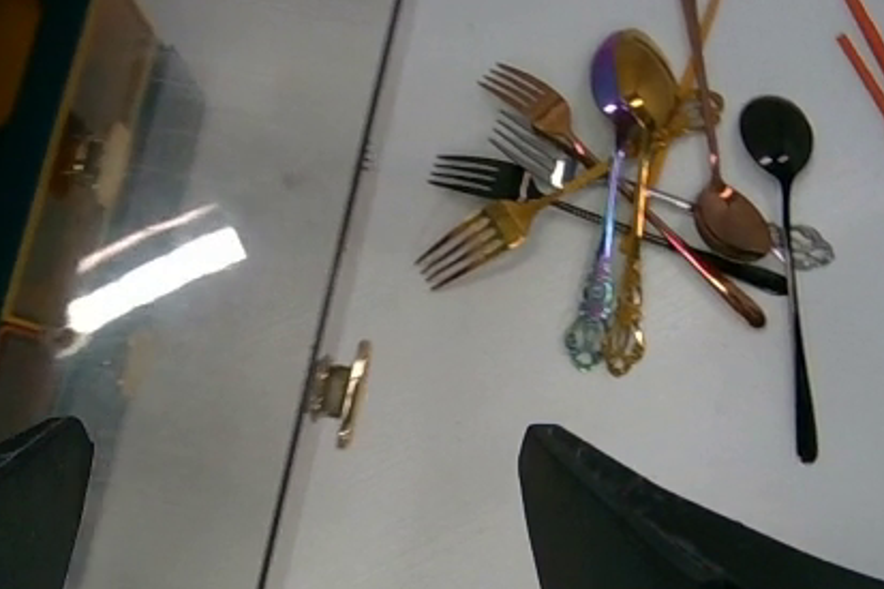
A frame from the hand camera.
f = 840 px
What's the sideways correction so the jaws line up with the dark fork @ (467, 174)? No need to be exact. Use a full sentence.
The arm's lateral step to align the jaws with the dark fork @ (467, 174) is 81 mm right.
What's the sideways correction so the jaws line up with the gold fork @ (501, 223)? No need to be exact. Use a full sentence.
The arm's lateral step to align the jaws with the gold fork @ (501, 223) is 96 mm right.
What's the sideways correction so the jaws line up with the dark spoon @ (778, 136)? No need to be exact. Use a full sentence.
The arm's lateral step to align the jaws with the dark spoon @ (778, 136) is 254 mm right.
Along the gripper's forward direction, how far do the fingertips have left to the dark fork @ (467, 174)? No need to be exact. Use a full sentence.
For the fingertips to be even with the dark fork @ (467, 174), the arm must advance 300 mm.
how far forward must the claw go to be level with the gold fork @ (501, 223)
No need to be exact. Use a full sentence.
The remaining forward travel before the fingers are even with the gold fork @ (501, 223) is 260 mm.
